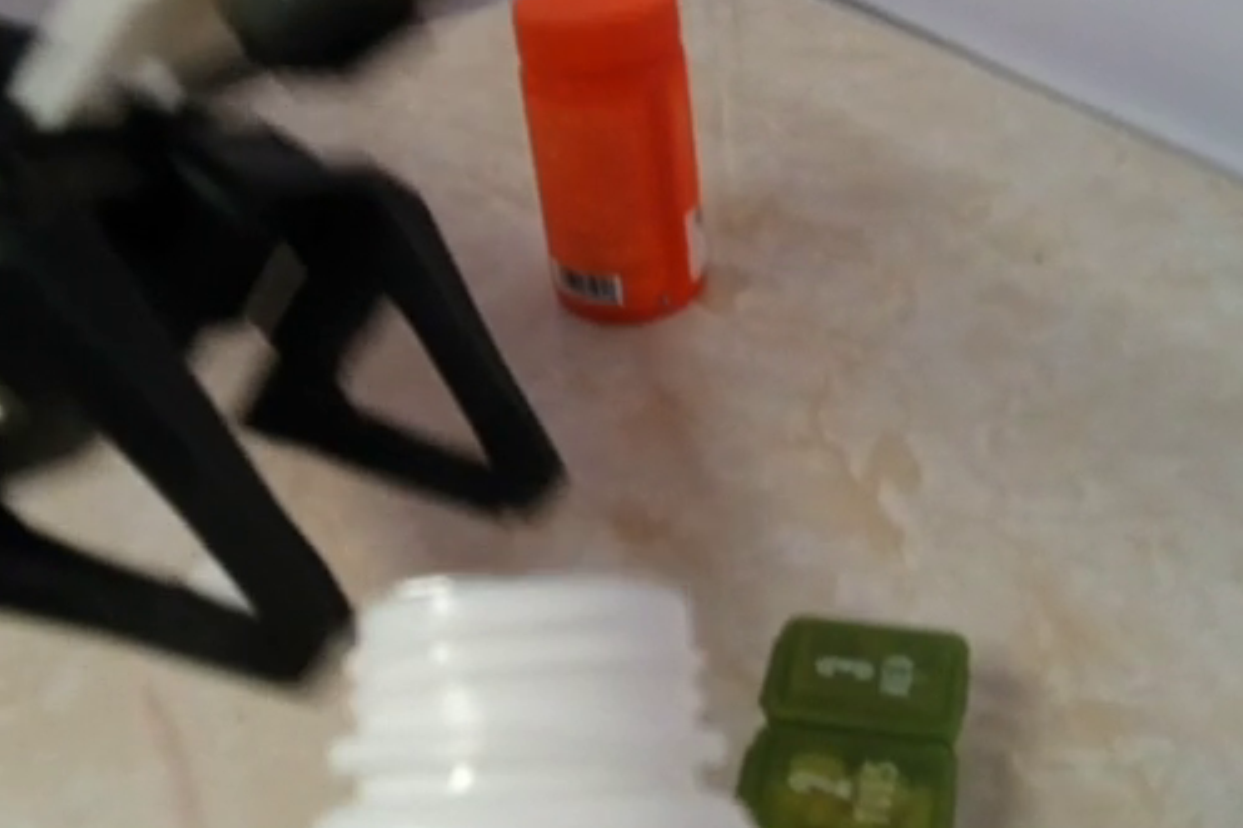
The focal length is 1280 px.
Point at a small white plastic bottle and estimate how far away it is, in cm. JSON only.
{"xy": [531, 749], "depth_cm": 7.7}
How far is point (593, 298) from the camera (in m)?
0.418
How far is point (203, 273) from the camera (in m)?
0.240
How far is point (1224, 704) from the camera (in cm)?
25.4
